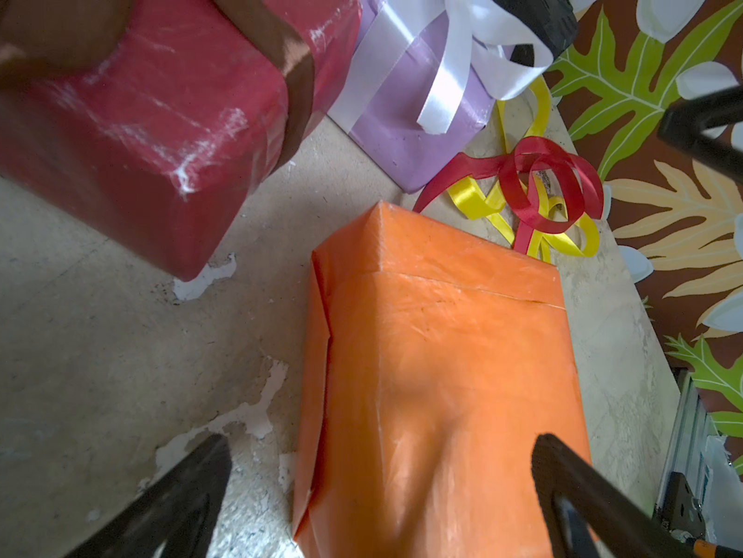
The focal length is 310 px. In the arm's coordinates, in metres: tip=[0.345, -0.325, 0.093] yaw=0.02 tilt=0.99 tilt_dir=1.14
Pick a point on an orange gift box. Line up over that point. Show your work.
Orange gift box: at (440, 387)
Spot straight below the gripper: (386, 453)
Gap right in the picture ≈ 0.021 m
Gap up in the picture ≈ 0.019 m
Picture right, in the arm's axes = (cos(yaw), sin(yaw)) = (cos(0.02), sin(0.02)) = (1.000, 0.020)
Picture up, in the arm's axes = (-sin(yaw), cos(yaw)) = (-0.020, 1.000)
Move = gap right × picture right + gap up × picture up = 0.021 × (1.000, 0.020) + 0.019 × (-0.020, 1.000) = (0.021, 0.019) m
Goal = tip + move = (0.345, -0.325) + (0.021, 0.019) = (0.366, -0.306) m
Length of the move = √(0.021² + 0.019²) = 0.028 m
Lined up to begin with (within 0.02 m)? 0.028 ≥ 0.02, so no
